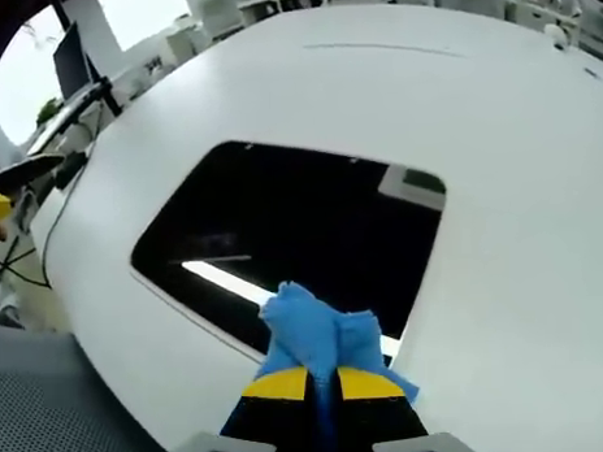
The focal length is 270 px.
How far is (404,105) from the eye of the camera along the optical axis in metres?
0.253

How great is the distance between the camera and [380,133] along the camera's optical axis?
0.232 m

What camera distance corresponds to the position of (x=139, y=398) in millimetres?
136

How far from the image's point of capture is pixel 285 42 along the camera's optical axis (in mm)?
521

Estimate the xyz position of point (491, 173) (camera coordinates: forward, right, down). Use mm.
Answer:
(177, 150, -45)

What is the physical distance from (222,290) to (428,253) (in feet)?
0.420

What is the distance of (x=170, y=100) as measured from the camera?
18.26 inches

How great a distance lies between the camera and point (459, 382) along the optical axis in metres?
0.105

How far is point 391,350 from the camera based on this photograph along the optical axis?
0.121m

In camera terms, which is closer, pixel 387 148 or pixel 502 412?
pixel 502 412

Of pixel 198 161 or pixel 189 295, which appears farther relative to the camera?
pixel 198 161

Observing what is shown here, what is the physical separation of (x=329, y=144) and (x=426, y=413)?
21.6cm

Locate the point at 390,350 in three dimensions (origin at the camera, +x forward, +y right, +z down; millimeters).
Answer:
(121, 44, 61)

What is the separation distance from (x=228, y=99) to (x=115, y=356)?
0.358 meters

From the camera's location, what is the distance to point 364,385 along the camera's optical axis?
8.3cm

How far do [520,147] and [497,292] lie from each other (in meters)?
0.157

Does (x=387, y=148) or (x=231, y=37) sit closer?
(x=387, y=148)
